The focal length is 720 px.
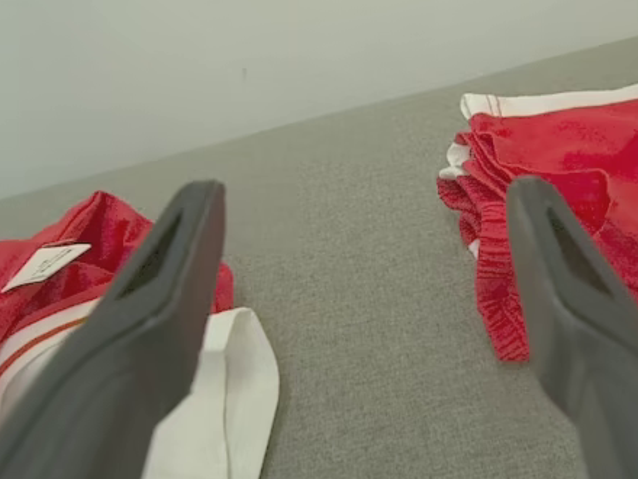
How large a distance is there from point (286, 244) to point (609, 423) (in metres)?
0.324

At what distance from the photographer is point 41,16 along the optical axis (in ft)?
2.108

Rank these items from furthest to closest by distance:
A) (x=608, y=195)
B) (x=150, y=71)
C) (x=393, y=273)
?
(x=150, y=71) → (x=393, y=273) → (x=608, y=195)

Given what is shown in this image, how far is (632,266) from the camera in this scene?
255 millimetres

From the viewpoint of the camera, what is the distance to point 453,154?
35.4cm

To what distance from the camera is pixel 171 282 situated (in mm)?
89

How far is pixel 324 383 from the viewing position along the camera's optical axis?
0.315 metres

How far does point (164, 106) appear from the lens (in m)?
0.696

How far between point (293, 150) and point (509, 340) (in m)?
0.250

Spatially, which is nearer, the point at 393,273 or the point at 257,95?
the point at 393,273

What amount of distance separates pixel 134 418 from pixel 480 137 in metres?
0.275

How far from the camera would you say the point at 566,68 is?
1.675 feet

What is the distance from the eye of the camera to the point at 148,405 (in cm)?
8.3

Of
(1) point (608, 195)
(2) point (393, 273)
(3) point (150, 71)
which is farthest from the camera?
(3) point (150, 71)

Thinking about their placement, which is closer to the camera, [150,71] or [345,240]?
[345,240]

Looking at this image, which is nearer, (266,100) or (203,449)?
(203,449)

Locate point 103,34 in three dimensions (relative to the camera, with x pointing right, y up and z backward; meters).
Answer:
(-0.199, 0.189, -0.652)

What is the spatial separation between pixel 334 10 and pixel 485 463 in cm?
47.1

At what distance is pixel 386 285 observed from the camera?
0.349m

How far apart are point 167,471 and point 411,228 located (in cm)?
16.8

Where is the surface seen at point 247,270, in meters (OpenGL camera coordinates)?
(-0.037, -0.015, -0.386)

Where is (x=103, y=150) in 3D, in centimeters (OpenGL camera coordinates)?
(-21.3, 9.0, -72.2)

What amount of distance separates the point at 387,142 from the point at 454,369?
19.8 cm
